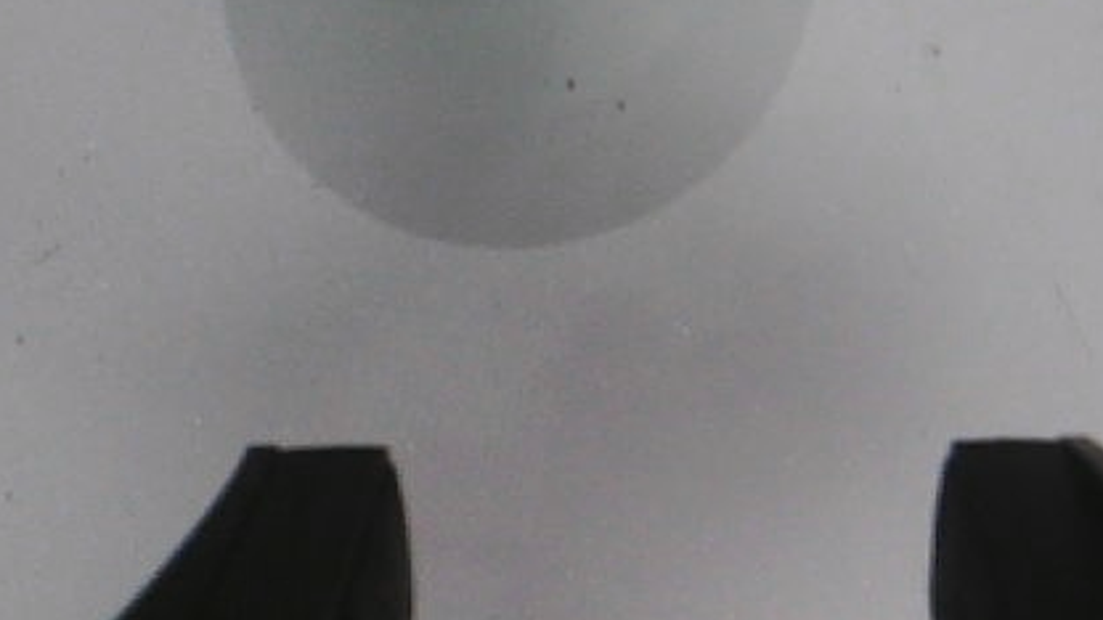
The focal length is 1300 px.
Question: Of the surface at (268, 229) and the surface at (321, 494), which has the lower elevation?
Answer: The surface at (268, 229).

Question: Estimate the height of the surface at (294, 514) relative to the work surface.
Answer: 18.0 cm.

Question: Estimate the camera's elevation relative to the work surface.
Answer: 27.9 cm.

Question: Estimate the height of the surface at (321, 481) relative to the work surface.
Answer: 17.6 cm.

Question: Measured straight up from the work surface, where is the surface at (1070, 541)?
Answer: 17.9 cm.

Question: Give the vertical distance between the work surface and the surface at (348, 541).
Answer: 18.2 cm.

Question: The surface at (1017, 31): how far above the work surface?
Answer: 0.0 cm.

